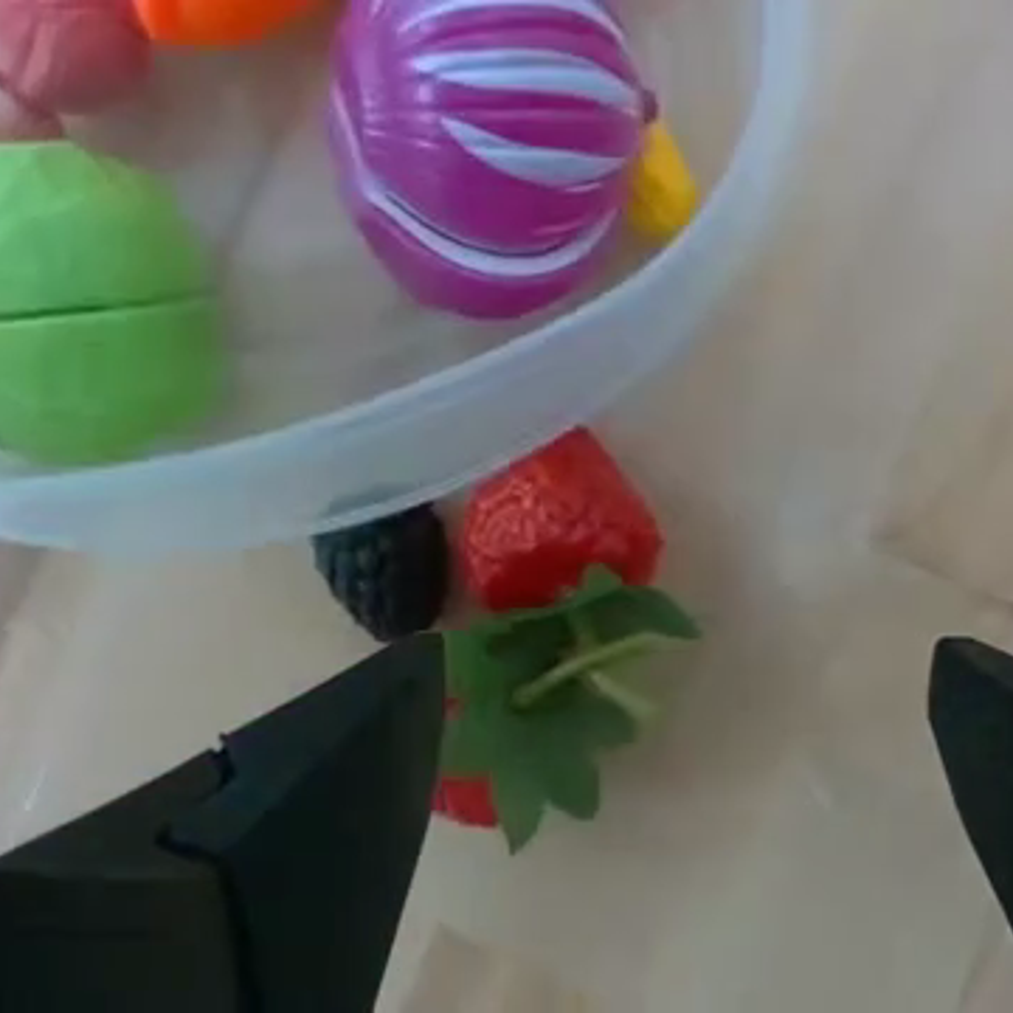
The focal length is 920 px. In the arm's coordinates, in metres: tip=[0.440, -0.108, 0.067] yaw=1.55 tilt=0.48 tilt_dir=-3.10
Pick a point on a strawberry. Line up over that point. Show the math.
Strawberry: at (547, 536)
Where the gripper would land: (675, 666)
Error right in the picture: about -0.020 m
Error up in the picture: about 0.021 m
Picture right, in the arm's axes = (cos(yaw), sin(yaw)) = (cos(1.55), sin(1.55)) = (0.021, 1.000)
Picture up, in the arm's axes = (-sin(yaw), cos(yaw)) = (-1.000, 0.021)
Move = error right * picture right + error up * picture up = -0.020 * (0.021, 1.000) + 0.021 * (-1.000, 0.021) = (-0.021, -0.020) m
Goal = tip + move = (0.440, -0.108) + (-0.021, -0.020) = (0.419, -0.128) m
Distance to move = sqrt((-0.021)^2 + (-0.020)^2) = 0.029 m
Lined up before the move (within 0.02 m)? 0.029 >= 0.02, so no
